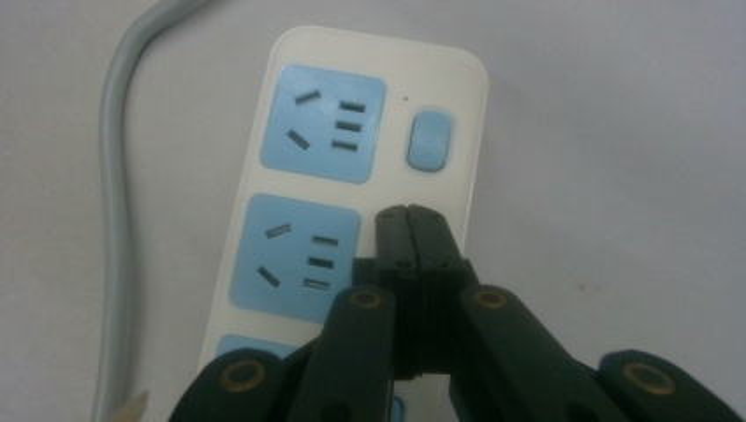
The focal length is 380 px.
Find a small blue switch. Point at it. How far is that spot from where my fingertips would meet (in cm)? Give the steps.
Where the fingertips would meet: pixel (402, 233), depth ≈ 11.2 cm
Small blue switch: pixel (430, 139), depth ≈ 11.5 cm
Ahead = object depth − fingertip depth = 11.5 − 11.2 = 0.3 cm
Right of the fingertips ≈ 0.8 cm
Down from the fingertips ≈ -2.8 cm
Total distance = √(ahead² + right² + down²) = √(0.3² + 0.8² + (-2.8)²) = 2.9 cm
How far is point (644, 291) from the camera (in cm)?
13.7
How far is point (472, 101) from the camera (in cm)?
11.7
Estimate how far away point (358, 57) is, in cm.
12.0
